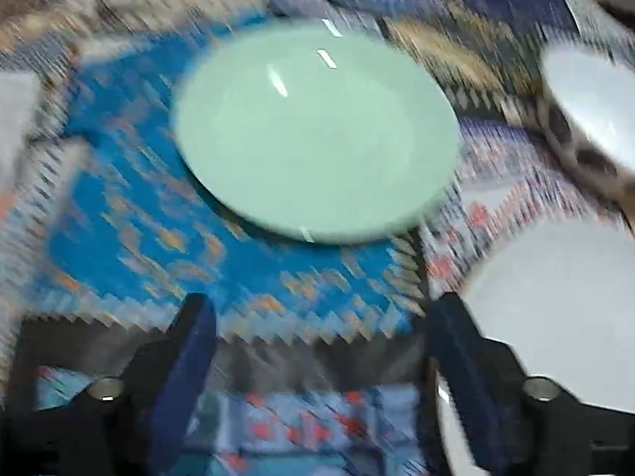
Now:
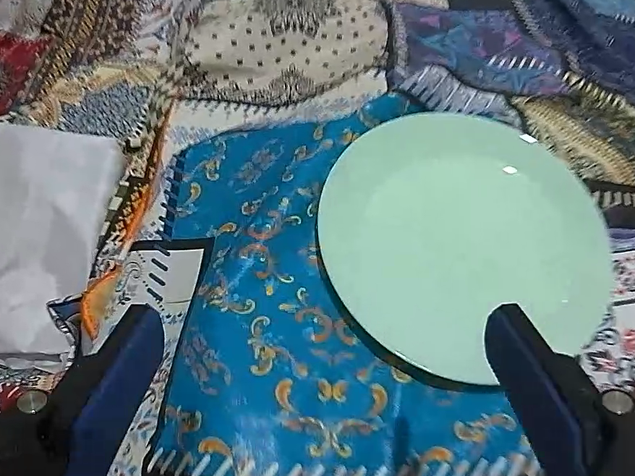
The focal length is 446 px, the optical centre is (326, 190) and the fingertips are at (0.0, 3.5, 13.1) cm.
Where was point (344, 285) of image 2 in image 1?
[193, 155]
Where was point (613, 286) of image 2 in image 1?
[459, 167]
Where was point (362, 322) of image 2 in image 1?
[205, 183]
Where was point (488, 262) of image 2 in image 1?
[330, 141]
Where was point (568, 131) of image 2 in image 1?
[433, 42]
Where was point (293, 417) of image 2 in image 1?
[135, 259]
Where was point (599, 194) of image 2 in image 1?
[453, 91]
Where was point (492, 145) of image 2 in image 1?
[334, 41]
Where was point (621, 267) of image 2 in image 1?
[469, 151]
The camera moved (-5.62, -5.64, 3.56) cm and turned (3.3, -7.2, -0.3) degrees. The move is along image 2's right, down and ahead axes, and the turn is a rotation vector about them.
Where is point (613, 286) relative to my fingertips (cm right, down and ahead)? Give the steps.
In image 1: (459, 167)
Lens distortion: too large to triangulate
Estimated depth ≈ 23.0 cm
Right of the camera ≈ 17.8 cm
Down from the camera ≈ 6.0 cm
From the fingertips = (right, down, depth) - fingertips = (17.8, 6.0, 23.0) - (0.0, 3.5, 13.1) = (17.8, 2.5, 9.9) cm
Between the fingers? no
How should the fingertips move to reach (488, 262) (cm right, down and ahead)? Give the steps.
In image 1: (330, 141)
Lens distortion: too large to triangulate
Estimated depth ≈ 24.8 cm
Right of the camera ≈ 9.5 cm
Down from the camera ≈ 4.3 cm
From the fingertips = (right, down, depth) - fingertips = (9.5, 4.3, 24.8) - (0.0, 3.5, 13.1) = (9.5, 0.8, 11.7) cm
Between the fingers? no
